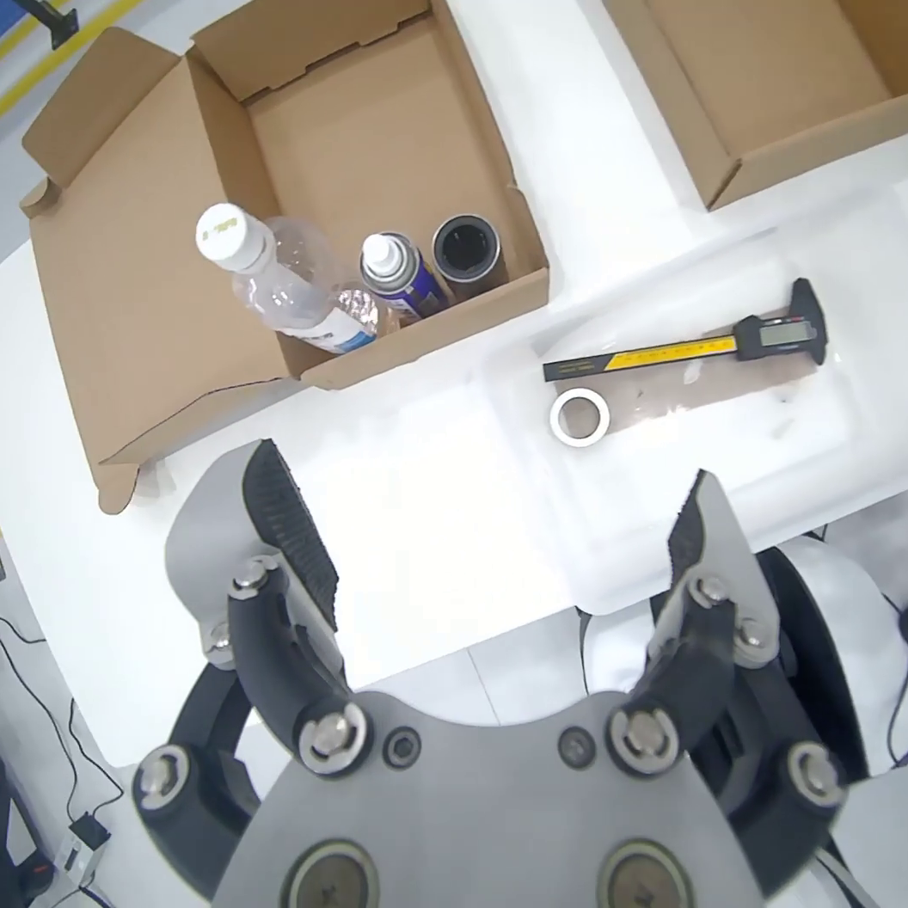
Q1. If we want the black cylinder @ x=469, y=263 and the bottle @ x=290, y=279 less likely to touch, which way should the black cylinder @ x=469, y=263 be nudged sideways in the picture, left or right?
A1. right

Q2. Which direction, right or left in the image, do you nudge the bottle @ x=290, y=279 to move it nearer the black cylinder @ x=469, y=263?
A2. right

